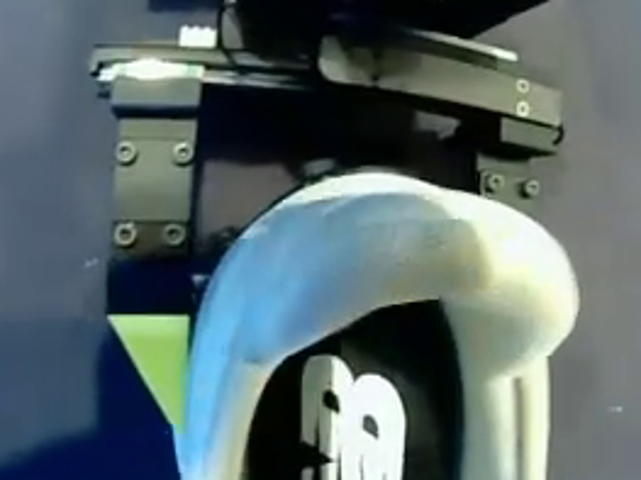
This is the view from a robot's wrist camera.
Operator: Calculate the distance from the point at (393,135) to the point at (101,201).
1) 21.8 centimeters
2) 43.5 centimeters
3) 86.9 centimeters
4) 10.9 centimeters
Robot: 4)
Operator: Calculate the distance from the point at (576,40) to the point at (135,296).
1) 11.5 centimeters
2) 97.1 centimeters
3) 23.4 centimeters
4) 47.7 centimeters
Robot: 3)
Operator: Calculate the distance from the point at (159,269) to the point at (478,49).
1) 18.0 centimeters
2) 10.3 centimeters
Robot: 2)
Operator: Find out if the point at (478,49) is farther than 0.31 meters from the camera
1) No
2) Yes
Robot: 1)
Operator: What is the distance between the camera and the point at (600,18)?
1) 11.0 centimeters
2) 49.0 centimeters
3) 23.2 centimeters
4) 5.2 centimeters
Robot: 3)
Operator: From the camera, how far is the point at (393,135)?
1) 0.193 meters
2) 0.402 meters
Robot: 1)
